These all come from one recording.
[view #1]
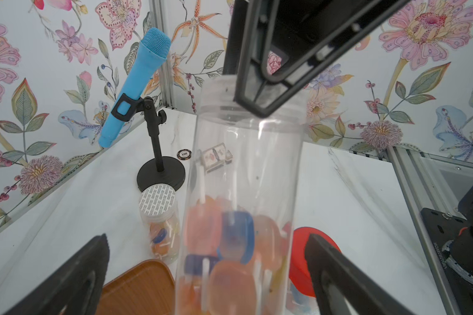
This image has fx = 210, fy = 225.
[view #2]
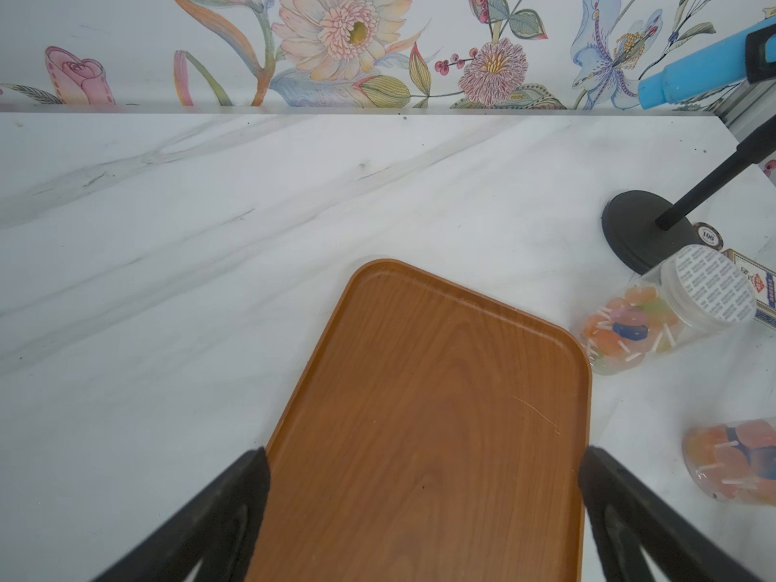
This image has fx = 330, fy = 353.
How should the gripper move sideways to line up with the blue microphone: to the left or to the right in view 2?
right
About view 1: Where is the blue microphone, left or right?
left
